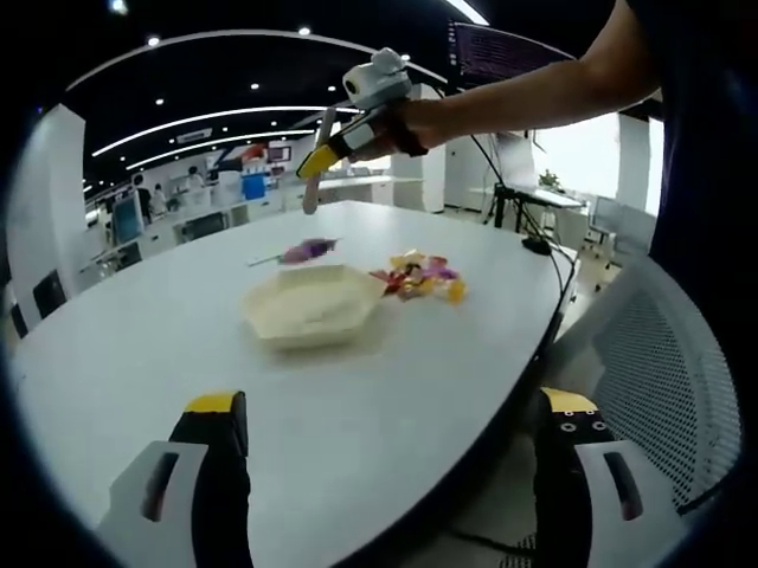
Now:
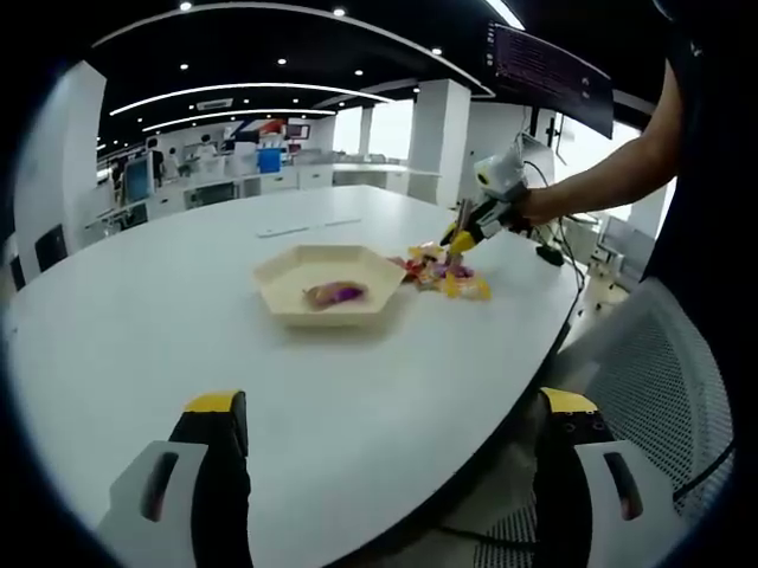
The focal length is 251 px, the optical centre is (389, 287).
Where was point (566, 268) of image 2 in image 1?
[555, 255]
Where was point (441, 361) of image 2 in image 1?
[427, 367]
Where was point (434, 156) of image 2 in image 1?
[415, 162]
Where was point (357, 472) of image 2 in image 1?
[348, 482]
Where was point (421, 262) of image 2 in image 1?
[403, 271]
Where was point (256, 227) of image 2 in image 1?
[244, 256]
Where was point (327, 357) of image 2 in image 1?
[316, 375]
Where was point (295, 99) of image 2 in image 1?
[273, 122]
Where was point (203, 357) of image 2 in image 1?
[201, 387]
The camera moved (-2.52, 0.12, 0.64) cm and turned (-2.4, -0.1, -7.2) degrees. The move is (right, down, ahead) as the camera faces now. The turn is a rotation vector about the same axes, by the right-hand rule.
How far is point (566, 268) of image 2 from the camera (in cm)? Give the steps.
Same point in image 1: (555, 255)
Lens distortion: too large to triangulate
Depth by eye ≈ 58.2 cm
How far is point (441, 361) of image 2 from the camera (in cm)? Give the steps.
Same point in image 1: (427, 367)
Lens distortion: small
Without the rotation = (427, 367) rotated by (2.4, 0.1, 7.2) degrees = (417, 360)
Disparity in x = 417 − 441 = -24 px
Pixels from centre = 417 − 389 = 28 px
Depth = (focal length × move right − pixels from centre × move ahead) / disparity = (251 × (-2.52) − 28 × 0.64) / (-24) = (-632.52 − 17.92) / (-24) = -650.44 / (-24) = 27.1 cm
